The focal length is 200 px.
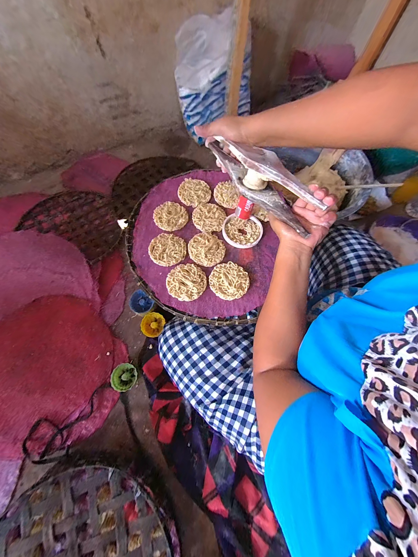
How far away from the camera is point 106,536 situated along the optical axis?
36.6cm

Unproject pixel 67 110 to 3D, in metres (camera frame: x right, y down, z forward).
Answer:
(-0.488, -0.578, 0.683)

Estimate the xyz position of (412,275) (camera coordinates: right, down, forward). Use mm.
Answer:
(222, -3, 216)

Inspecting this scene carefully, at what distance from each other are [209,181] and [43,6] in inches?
23.92

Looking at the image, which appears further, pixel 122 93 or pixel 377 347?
pixel 122 93

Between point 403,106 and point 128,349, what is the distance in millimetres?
673

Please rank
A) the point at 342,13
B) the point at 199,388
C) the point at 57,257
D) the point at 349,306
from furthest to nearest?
the point at 342,13
the point at 57,257
the point at 199,388
the point at 349,306

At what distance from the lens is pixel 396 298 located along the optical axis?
22.0 centimetres

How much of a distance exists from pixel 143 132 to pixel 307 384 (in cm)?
102.2

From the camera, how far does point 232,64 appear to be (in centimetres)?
62.6

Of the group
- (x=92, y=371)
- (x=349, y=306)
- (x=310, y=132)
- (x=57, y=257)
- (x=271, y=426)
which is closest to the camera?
(x=271, y=426)

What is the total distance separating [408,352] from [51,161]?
1.086 m

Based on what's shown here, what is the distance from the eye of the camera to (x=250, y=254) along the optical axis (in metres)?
0.423

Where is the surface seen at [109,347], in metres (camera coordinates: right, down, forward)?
(-0.270, 0.187, 0.539)

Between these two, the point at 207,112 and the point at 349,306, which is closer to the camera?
the point at 349,306

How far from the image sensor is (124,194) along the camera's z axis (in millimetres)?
722

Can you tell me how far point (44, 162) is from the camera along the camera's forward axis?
743mm

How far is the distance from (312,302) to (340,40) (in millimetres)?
1332

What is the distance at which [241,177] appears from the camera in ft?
1.232

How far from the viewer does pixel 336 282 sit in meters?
0.459

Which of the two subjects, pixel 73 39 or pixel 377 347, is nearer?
pixel 377 347

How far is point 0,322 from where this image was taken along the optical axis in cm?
55.0

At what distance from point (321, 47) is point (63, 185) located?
4.173 feet
